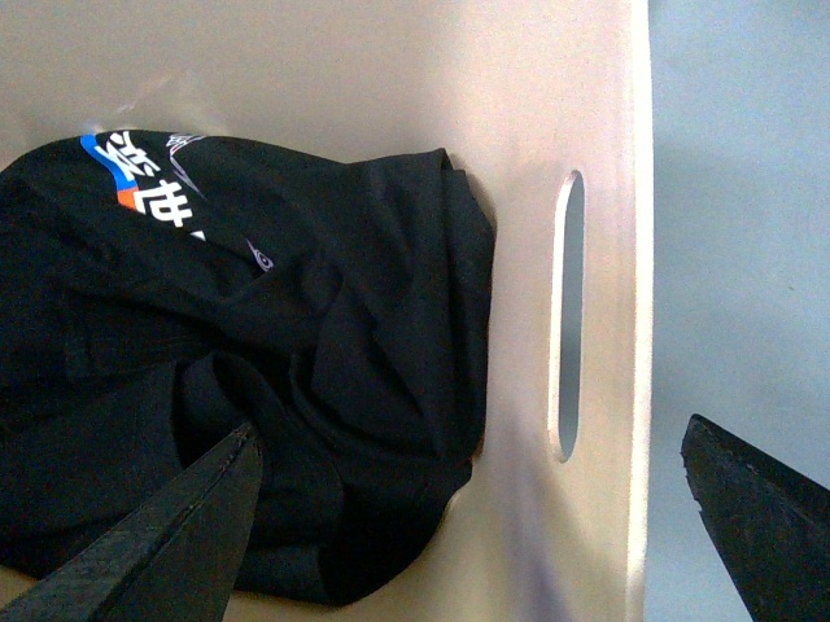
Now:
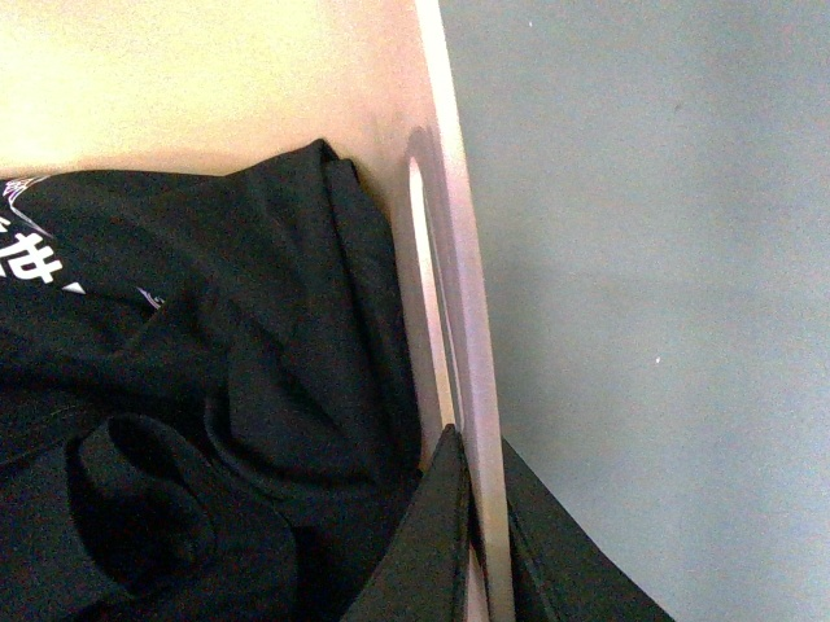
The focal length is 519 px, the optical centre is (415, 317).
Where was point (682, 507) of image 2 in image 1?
out of view
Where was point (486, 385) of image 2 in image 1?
moved
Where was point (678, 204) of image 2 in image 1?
out of view
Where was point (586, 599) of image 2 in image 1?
on the gripper
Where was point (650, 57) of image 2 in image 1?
out of view
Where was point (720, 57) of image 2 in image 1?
out of view
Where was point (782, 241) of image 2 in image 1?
out of view
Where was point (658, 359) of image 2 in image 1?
hidden
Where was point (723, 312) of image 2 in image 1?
out of view
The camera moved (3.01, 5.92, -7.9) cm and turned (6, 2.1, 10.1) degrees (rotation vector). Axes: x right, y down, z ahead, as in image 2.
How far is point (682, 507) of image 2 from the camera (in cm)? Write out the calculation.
Match in image 1: out of view, so can't triangulate
Depth ≈ 32.9 cm
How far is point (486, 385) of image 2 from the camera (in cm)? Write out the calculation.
Match in image 1: it moved, so can't triangulate
Depth ≈ 7.5 cm
